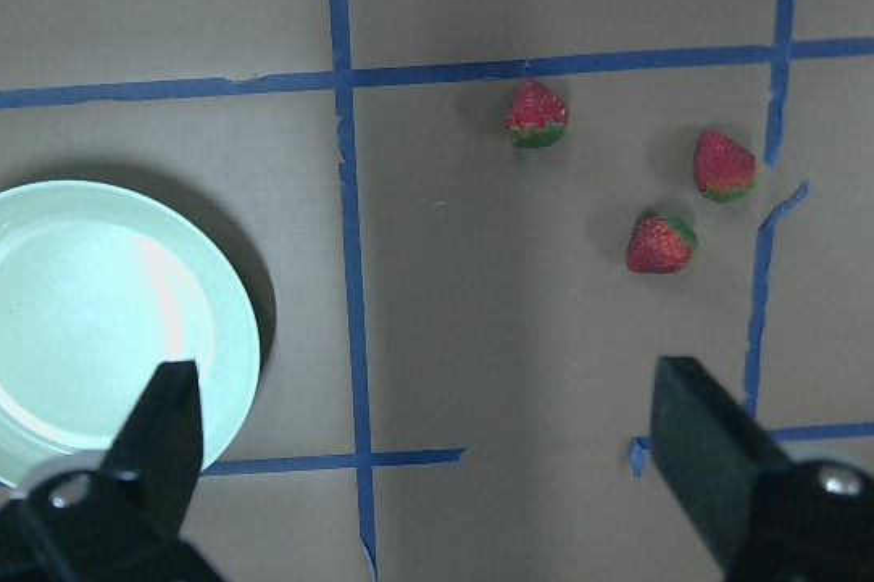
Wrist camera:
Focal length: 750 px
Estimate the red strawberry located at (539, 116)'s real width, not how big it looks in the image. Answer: Roughly 3.0 centimeters.
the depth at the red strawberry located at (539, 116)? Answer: Roughly 38.4 centimeters.
